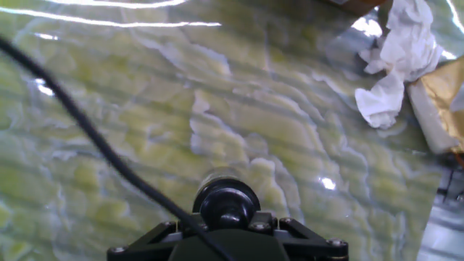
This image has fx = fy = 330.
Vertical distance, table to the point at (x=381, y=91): 1.5 cm
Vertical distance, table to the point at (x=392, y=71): 2.7 cm
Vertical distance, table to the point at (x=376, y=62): 1.8 cm
